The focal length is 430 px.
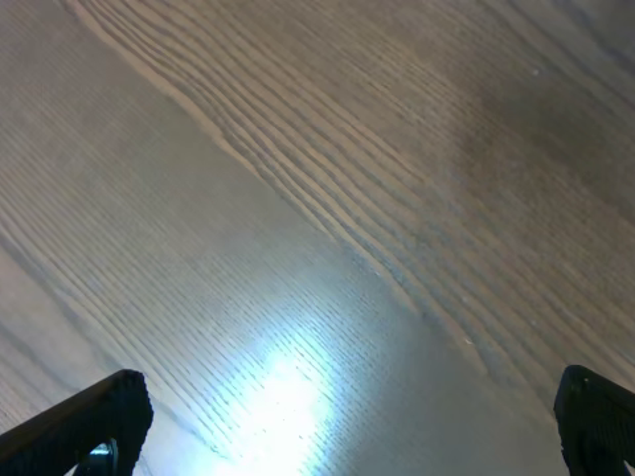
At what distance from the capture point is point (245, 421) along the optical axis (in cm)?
33.5

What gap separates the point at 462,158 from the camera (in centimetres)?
30.3

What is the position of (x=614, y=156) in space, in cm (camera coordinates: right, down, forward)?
(20.4, -5.6, 28.1)

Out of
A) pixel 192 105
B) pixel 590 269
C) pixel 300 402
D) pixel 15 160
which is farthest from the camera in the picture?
pixel 15 160

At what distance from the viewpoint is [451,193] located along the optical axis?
0.305 meters

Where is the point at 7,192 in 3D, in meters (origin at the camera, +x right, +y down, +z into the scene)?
(-0.268, -0.040, 0.384)

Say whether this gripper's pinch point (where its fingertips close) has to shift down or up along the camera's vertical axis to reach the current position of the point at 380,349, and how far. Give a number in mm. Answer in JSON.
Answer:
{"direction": "down", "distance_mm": 48}

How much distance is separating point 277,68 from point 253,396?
25.4 cm

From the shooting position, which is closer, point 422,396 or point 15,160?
point 422,396

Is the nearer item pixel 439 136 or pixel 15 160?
pixel 439 136

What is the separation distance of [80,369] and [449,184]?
1.092 feet

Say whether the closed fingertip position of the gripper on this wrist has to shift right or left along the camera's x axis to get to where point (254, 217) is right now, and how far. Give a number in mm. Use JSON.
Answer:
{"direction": "left", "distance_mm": 53}

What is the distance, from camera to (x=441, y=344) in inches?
12.00

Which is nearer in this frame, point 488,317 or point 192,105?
point 488,317

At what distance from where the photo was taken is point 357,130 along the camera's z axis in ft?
1.049

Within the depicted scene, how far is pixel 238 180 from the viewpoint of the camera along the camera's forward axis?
1.114ft

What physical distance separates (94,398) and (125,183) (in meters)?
0.312

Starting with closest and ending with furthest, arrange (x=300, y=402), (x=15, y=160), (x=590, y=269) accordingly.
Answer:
1. (x=590, y=269)
2. (x=300, y=402)
3. (x=15, y=160)

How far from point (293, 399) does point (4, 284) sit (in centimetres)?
27.0

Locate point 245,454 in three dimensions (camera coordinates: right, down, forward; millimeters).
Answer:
(-55, 168, 334)

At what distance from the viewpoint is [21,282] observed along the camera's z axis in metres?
0.379

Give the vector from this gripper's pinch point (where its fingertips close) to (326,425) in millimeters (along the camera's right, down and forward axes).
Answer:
(2, 107, 227)

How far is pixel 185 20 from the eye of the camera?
35.1cm

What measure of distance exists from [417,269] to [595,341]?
0.430ft

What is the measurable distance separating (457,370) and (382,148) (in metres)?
0.170

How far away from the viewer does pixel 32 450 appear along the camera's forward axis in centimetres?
6.6

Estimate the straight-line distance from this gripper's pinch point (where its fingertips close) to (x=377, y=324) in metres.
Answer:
0.225
